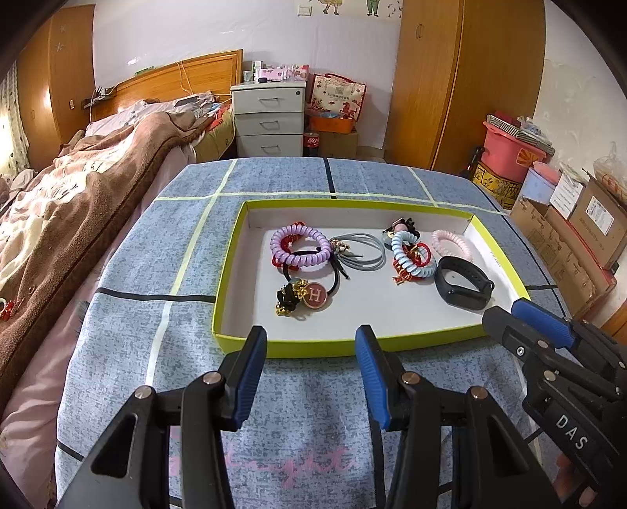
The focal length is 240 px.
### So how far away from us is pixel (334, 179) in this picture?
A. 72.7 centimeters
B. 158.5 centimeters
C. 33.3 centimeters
C

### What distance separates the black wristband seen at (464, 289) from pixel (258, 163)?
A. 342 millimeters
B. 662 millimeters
A

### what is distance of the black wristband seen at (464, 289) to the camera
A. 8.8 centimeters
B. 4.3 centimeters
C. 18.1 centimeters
C

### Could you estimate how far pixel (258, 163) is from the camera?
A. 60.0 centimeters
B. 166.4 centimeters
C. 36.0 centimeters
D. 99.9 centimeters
C

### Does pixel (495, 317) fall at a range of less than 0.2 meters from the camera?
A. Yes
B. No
A

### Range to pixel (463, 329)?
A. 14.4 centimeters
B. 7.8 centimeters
A

